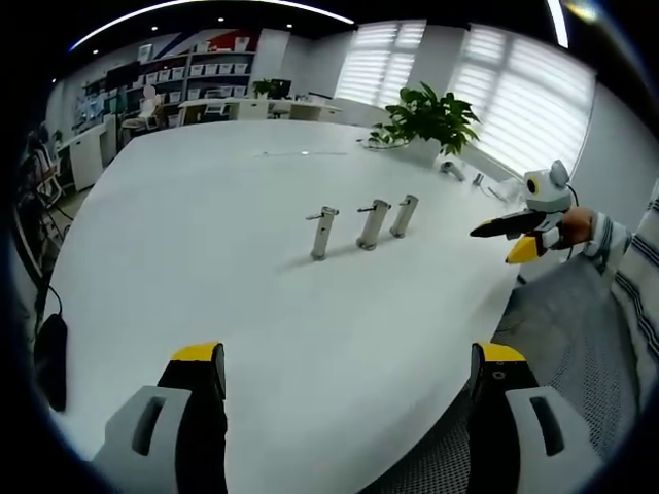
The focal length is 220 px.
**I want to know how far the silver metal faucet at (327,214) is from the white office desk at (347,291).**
3.2 in.

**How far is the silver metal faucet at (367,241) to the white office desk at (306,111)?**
142.4 in.

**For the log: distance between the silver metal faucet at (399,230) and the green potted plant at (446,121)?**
27.3 in.

